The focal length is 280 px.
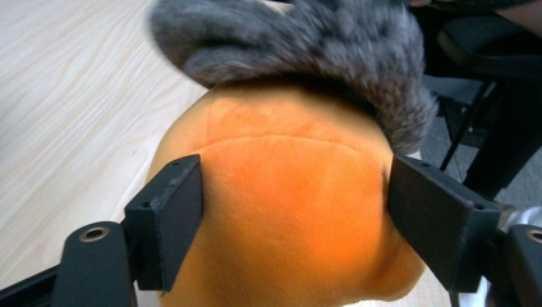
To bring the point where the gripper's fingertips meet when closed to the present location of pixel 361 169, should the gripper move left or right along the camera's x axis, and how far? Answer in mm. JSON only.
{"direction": "right", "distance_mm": 19}

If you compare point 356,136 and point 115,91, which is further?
point 115,91

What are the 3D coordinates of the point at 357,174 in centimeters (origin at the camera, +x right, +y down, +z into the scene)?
(2.8, 0.7, 8.8)

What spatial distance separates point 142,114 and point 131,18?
0.196 m

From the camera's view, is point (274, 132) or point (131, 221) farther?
point (274, 132)

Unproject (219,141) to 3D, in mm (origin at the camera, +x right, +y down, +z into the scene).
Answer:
(-16, -4, 90)

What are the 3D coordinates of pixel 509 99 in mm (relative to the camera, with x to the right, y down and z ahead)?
(319, -72, 365)

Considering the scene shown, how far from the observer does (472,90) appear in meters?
1.292

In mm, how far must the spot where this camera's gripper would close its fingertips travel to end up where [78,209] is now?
166

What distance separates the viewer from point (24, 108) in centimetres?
24.8

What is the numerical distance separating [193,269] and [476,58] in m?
0.322

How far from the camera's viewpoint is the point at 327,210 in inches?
3.38

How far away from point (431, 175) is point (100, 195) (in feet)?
0.681

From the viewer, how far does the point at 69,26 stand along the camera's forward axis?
345 mm

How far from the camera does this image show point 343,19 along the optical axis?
0.093 metres

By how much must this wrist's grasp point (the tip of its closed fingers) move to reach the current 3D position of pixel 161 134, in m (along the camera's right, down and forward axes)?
(-0.104, -0.022, 0.127)

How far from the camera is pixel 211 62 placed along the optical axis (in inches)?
4.18

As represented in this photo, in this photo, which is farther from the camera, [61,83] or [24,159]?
[61,83]

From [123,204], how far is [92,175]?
38mm

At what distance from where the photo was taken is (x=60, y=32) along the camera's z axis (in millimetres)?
333

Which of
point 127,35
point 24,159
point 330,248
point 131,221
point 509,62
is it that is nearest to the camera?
point 131,221

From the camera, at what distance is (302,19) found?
96 millimetres

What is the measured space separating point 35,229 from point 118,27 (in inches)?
10.81

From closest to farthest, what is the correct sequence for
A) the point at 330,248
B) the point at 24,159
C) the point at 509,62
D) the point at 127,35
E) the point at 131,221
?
1. the point at 131,221
2. the point at 330,248
3. the point at 24,159
4. the point at 509,62
5. the point at 127,35

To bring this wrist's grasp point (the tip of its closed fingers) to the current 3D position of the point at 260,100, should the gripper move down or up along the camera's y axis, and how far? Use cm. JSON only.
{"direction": "up", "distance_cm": 2.4}

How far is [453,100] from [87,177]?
1.572 m

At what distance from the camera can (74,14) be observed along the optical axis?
36.3 centimetres
